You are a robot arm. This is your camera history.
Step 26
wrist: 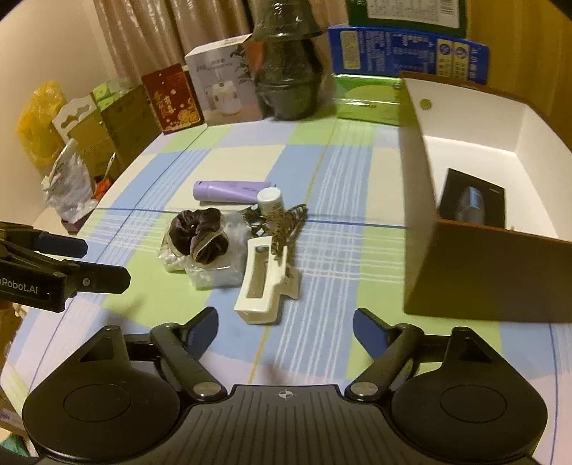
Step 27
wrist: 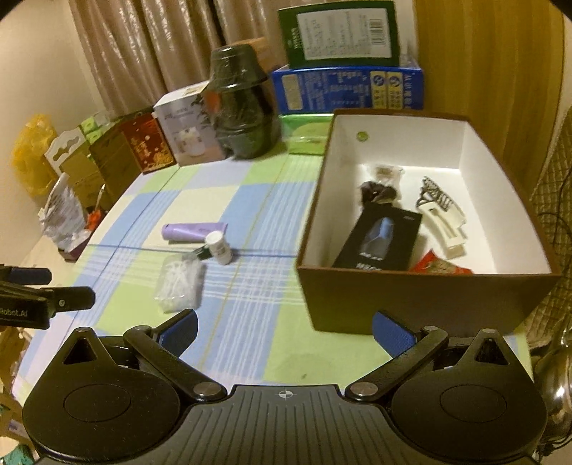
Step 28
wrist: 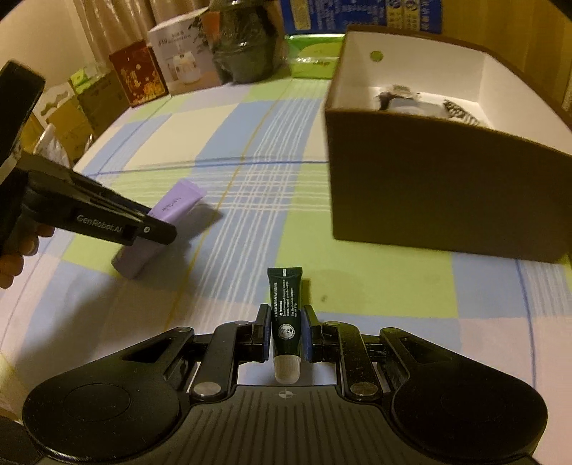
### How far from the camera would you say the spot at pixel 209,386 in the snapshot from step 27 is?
5.8 centimeters.

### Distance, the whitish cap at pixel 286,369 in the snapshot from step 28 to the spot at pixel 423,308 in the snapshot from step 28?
11.2 centimeters.

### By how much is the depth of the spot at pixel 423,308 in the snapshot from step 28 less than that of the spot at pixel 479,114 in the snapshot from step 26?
14.2 centimeters.

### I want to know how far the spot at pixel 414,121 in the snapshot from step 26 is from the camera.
22.0 centimeters.

